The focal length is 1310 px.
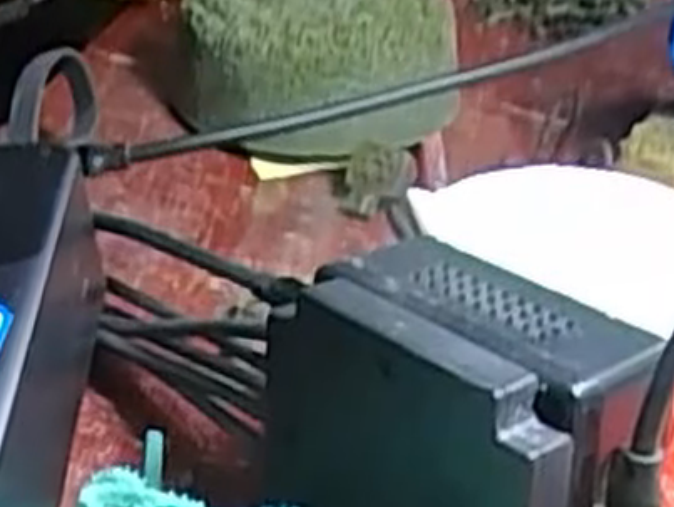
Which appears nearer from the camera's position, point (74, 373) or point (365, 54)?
point (74, 373)

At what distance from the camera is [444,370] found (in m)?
0.26

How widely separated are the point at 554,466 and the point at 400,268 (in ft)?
0.21

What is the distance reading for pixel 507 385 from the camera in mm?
256

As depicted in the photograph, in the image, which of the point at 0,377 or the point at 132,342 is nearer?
the point at 0,377

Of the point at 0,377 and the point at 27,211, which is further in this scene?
the point at 27,211

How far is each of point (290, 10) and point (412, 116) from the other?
6.2cm

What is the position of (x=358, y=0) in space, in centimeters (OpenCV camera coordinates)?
(0.8, -9.7, 50.9)

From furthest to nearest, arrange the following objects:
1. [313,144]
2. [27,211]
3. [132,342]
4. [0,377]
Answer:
[313,144], [132,342], [27,211], [0,377]

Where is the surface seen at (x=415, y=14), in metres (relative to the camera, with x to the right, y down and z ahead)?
(0.030, -0.091, 0.503)

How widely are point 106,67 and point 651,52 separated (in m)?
0.26

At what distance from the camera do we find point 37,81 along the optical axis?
0.41 meters

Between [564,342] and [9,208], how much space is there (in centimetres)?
14.6

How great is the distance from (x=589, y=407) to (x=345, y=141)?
0.786 feet

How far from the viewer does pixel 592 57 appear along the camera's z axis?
0.62 metres

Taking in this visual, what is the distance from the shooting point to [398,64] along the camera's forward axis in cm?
49.4

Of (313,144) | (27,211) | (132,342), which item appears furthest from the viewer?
(313,144)

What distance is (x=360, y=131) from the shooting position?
19.29 inches

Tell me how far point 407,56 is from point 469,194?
0.408ft

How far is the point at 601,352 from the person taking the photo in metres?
0.27

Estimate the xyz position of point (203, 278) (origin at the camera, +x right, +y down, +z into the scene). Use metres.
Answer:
(-0.043, 0.008, 0.418)

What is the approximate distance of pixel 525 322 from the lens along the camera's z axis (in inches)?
11.15

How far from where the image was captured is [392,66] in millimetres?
493
